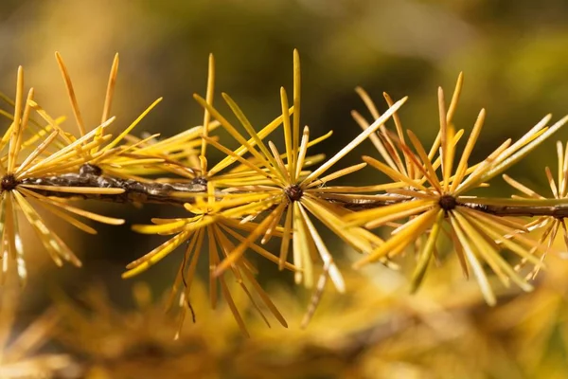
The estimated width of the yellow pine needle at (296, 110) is 0.001 meters.
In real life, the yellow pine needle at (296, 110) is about 0.025 meters long.
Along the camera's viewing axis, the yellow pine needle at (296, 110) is 0.164 meters out.
